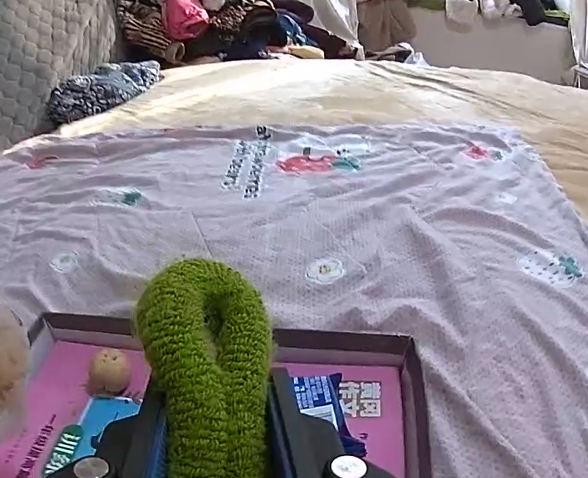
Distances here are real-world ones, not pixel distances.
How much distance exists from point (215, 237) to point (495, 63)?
8.338ft

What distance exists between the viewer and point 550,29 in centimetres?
219.8

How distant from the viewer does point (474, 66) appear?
2.392 metres

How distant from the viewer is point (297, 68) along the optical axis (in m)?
1.306

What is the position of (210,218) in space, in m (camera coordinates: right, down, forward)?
(-0.093, -0.024, 0.501)

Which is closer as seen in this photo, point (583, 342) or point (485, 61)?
point (583, 342)

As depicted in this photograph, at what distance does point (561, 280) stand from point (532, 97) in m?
0.880

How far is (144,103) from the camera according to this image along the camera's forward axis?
107.6 cm

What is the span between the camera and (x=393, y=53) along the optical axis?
6.846 ft

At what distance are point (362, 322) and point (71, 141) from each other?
66.1 cm

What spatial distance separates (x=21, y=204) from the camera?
55.9 centimetres

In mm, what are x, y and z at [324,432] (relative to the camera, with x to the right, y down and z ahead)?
(8, 41, 90)

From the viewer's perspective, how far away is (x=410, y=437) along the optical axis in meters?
0.265

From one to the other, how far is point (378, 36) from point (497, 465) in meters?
2.434

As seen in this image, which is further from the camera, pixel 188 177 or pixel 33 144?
pixel 33 144

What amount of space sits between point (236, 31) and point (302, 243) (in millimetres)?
1422

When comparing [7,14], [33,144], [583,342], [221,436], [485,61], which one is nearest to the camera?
[221,436]

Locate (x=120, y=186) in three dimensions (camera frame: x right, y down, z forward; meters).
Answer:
(-0.238, -0.075, 0.588)

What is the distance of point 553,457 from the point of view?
0.800ft

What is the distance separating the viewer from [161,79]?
133.7cm

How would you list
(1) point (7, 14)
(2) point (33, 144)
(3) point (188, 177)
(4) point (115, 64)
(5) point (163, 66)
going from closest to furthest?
(3) point (188, 177)
(2) point (33, 144)
(1) point (7, 14)
(4) point (115, 64)
(5) point (163, 66)

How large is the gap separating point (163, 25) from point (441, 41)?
1.643 meters

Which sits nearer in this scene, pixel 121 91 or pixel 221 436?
pixel 221 436
